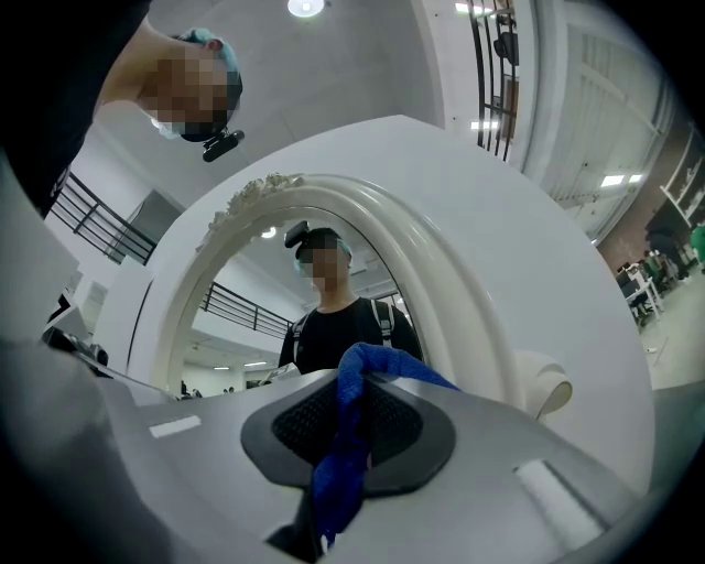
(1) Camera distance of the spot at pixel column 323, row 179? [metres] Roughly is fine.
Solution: about 0.23 metres
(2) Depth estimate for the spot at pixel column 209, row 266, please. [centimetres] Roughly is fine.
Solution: about 32 centimetres
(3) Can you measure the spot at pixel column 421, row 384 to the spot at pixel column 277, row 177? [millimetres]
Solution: about 369 millimetres
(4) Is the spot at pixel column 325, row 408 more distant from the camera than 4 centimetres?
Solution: yes
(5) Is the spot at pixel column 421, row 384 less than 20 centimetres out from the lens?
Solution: yes
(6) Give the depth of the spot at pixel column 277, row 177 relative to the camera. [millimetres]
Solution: about 271 millimetres
